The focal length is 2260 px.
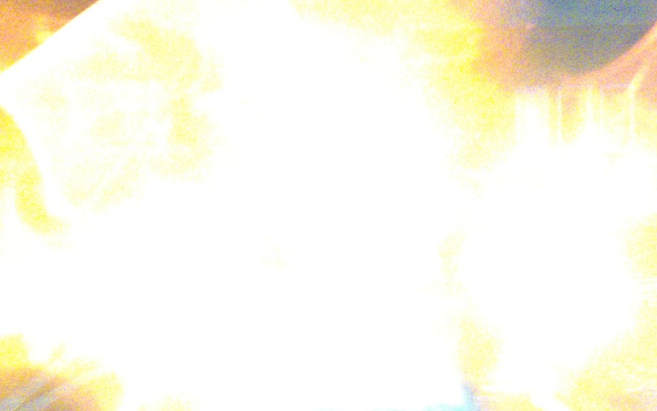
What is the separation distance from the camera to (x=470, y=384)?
7.96 meters

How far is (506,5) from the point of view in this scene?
2099 inches

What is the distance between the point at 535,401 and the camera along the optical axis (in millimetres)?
8030

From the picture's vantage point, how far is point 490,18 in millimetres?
53386

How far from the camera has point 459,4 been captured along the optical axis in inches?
2113

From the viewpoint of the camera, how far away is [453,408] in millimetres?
7998

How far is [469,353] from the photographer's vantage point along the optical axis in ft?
26.3

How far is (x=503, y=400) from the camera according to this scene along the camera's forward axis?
8.00 metres

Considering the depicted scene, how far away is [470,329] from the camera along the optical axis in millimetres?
8050
